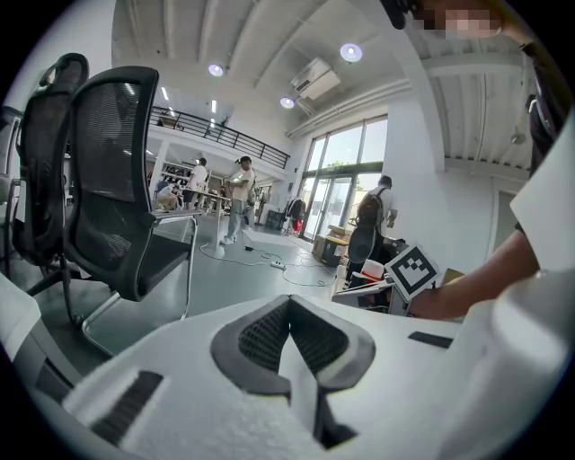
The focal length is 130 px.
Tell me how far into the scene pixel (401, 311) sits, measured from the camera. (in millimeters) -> Its depth is about 148 mm.
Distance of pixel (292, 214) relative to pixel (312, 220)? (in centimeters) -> Just about 74.6 cm.
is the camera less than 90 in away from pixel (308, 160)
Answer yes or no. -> No
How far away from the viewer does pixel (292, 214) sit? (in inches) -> 190.5 in or so.
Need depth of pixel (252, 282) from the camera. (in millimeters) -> Somewhere near 1316 mm.
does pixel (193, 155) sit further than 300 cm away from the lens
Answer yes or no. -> Yes
